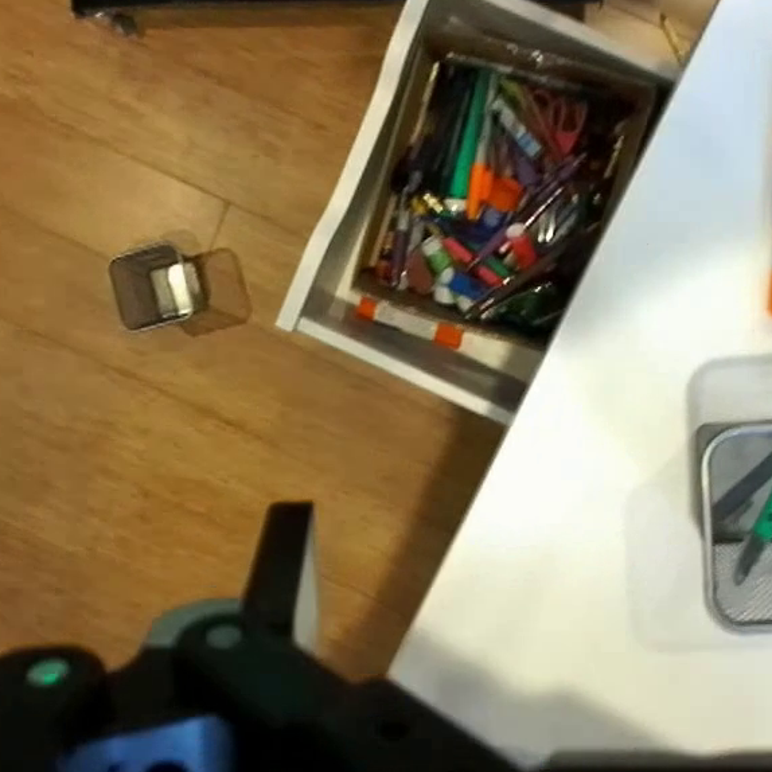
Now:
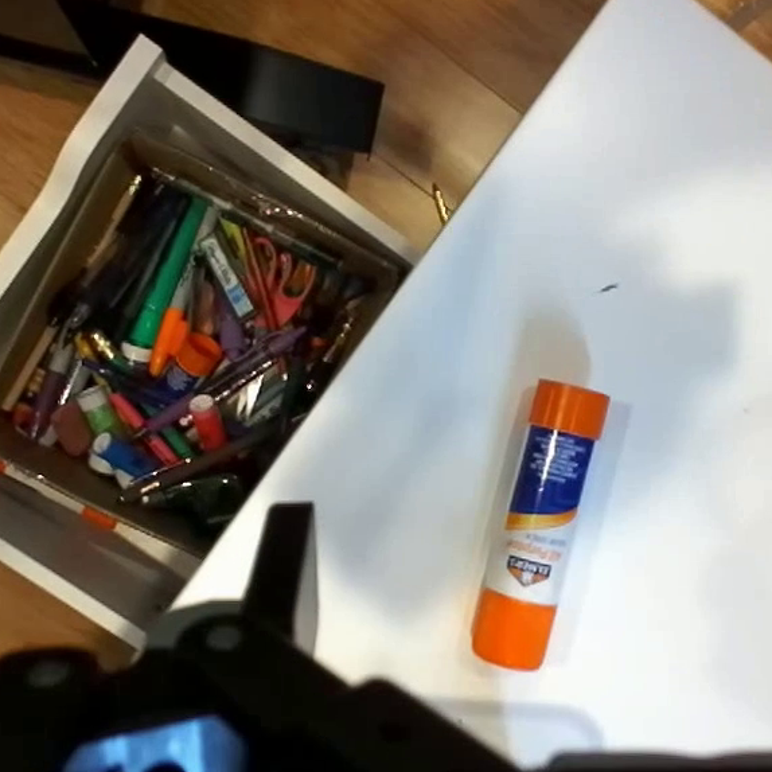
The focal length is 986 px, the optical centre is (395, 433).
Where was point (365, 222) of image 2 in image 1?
[623, 52]
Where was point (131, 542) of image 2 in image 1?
[471, 359]
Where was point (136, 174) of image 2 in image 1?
[434, 61]
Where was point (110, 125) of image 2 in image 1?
[418, 26]
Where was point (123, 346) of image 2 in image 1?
[446, 201]
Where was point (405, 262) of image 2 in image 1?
[661, 78]
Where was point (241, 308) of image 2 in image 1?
[531, 150]
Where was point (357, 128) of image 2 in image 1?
out of view
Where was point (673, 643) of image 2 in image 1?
out of view
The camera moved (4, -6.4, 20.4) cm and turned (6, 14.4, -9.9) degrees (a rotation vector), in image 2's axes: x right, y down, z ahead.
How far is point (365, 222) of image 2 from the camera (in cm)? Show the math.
Same point in image 1: (623, 52)
Lens distortion: small
With the camera's turn undone = (623, 52) rotated by (-6, -14.4, 9.9) degrees = (418, 197)
Shift in x = 418 − 365 = 53 px
Pixels from centre = 418 − 395 = 23 px
Depth = (focal length × move right − pixels from centre × move ahead) ÷ shift = (986 × 4 − 23 × 20.4) ÷ 53 = (3944 − 469.2) ÷ 53 = 3474.8 ÷ 53 = 65.6 cm
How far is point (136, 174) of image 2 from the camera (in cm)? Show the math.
Same point in image 1: (434, 61)
Lens distortion: small
With the camera's turn undone = (434, 61) rotated by (-6, -14.4, 9.9) degrees = (241, 161)
Shift in x = 241 − 136 = 105 px
Pixels from centre = 241 − 395 = -154 px
Depth = (focal length × move right − pixels from centre × move ahead) ÷ shift = (986 × 4 − (-154) × 20.4) ÷ 105 = (3944 − (-3141.6)) ÷ 105 = 7085.6 ÷ 105 = 67.5 cm
